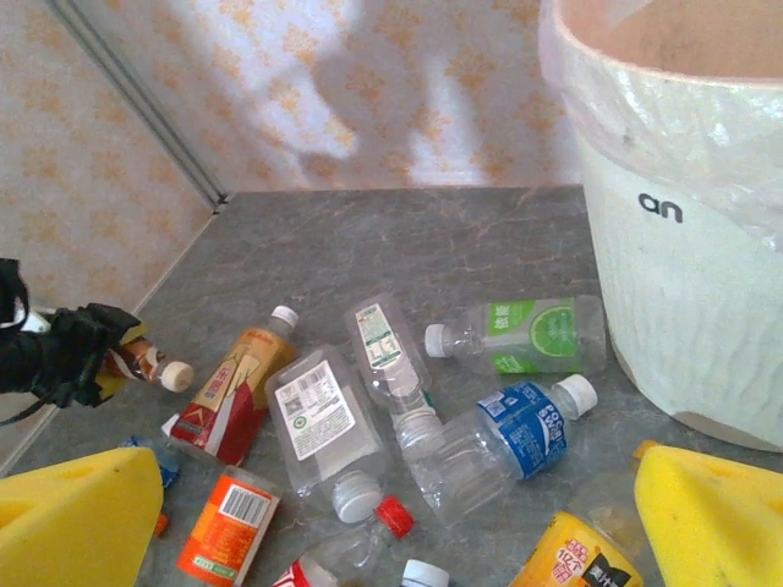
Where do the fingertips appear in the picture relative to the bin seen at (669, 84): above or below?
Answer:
The fingertips appear below the bin seen at (669, 84) in the picture.
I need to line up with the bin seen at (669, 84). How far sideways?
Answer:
It's 9.6 cm right.
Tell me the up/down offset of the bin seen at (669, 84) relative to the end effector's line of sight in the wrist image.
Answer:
Moving 6.4 cm up aligns it.
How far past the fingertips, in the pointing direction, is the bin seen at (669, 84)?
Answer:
It's 11.3 cm.
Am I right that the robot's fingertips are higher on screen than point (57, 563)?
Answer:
Yes.
